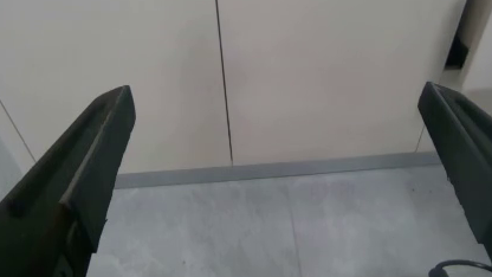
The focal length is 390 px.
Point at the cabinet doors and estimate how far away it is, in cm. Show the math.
Position in the image: (347, 27)
Endpoints: (221, 30), (454, 30)
Apparent span = 454 - 221 = 233 px
Real span ≈ 40.9 cm
Distance = focal length * real span / apparent span = 390 * 40.9 / 233 = 68.5 cm
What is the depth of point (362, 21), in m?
0.64
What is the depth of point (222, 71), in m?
0.69
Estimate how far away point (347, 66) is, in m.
0.70
